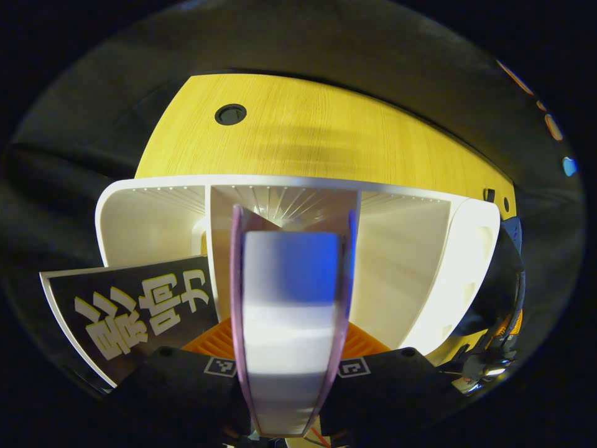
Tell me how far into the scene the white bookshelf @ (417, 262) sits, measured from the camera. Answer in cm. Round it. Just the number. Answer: 15
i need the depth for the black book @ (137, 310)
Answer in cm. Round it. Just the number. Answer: 8
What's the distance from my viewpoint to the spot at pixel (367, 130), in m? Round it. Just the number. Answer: 0.31
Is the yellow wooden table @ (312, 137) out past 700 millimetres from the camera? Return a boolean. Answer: False
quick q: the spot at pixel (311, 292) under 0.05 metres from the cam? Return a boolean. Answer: False
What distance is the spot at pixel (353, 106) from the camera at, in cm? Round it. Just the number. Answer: 31
